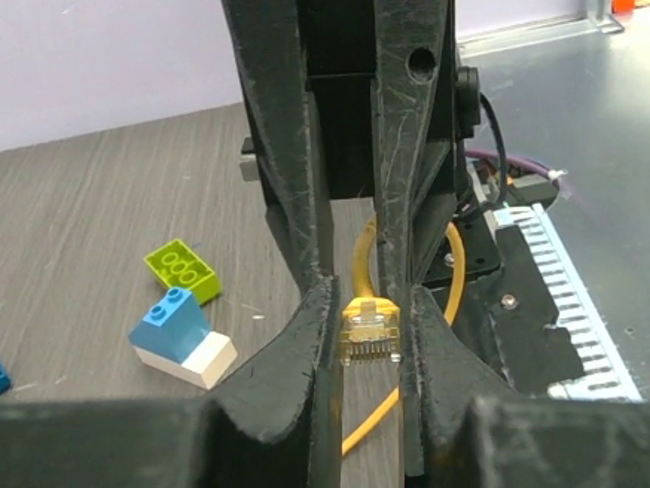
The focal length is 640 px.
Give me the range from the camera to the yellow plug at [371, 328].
13.0 cm.
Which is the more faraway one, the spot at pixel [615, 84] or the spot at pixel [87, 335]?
The spot at pixel [615, 84].
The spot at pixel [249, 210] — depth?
58.4 cm.
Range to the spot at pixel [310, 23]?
19.0 cm.
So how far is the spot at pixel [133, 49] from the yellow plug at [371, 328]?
69.3 cm.
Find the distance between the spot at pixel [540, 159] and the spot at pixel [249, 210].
26.2 cm.
